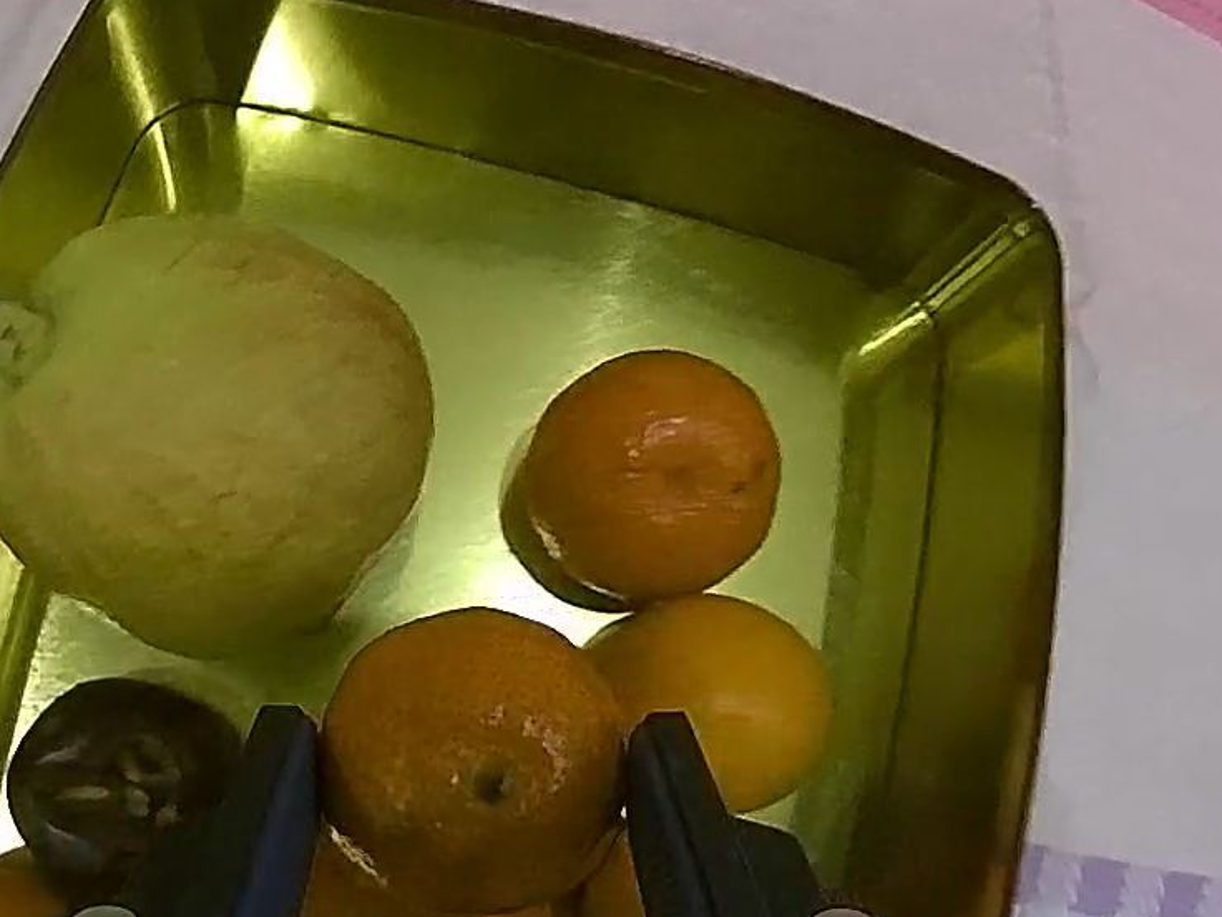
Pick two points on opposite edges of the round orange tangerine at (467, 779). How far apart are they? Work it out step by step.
True size ≈ 3.6 cm
Edges: (450, 913), (490, 610)
Size in pixels = sqrt((490 - 450)^2 + (913 - 610)^2) = 306 px
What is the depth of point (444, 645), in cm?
11.7
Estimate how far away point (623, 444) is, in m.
0.160
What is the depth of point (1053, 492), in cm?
14.9
